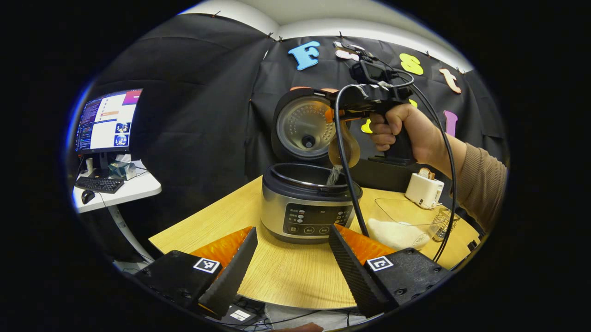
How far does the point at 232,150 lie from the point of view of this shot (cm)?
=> 83.7 cm.
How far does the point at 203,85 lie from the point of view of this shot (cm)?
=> 58.6 cm.
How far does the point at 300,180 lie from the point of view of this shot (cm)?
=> 39.6 cm.
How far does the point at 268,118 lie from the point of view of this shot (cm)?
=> 83.8 cm.
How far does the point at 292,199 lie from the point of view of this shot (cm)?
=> 22.1 cm.
